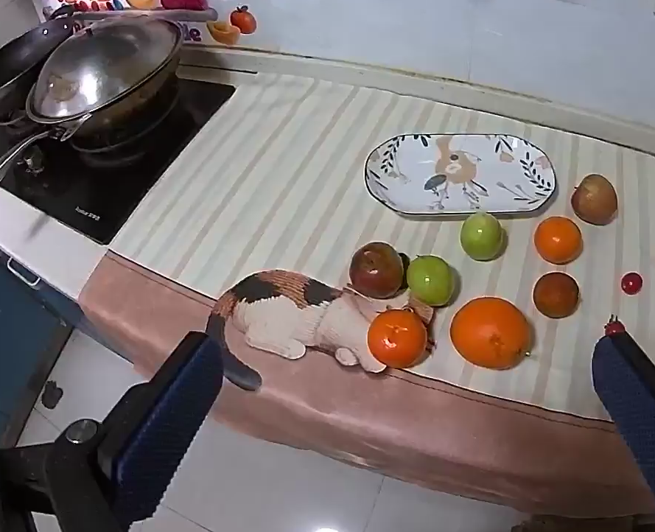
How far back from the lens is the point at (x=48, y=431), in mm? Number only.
1283
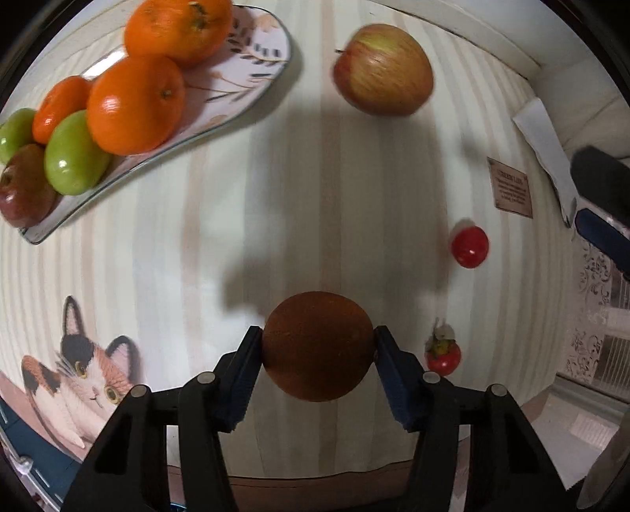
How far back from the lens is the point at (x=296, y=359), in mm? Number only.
96
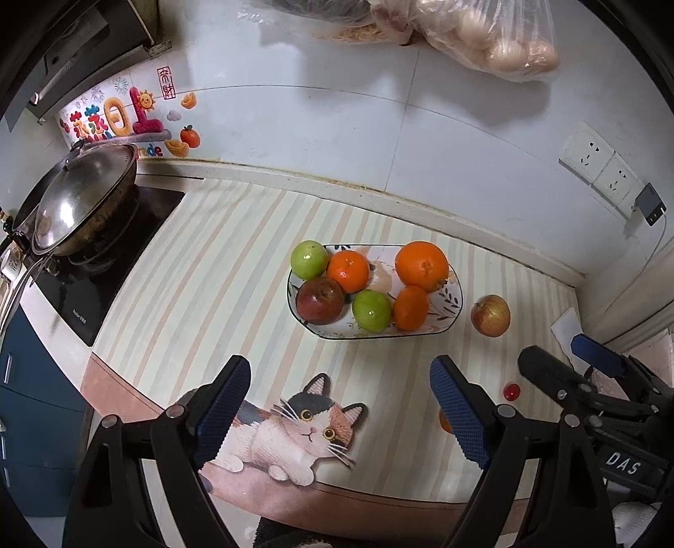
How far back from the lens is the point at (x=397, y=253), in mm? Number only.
424
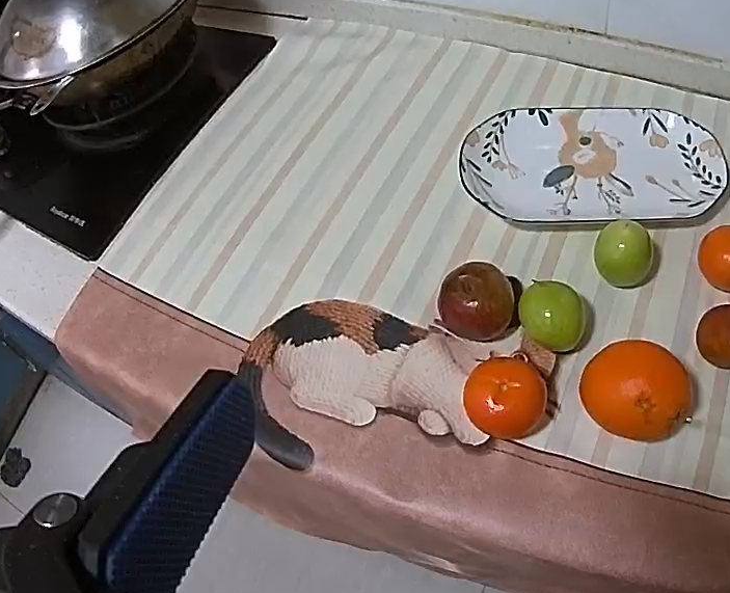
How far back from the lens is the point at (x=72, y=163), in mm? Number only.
761
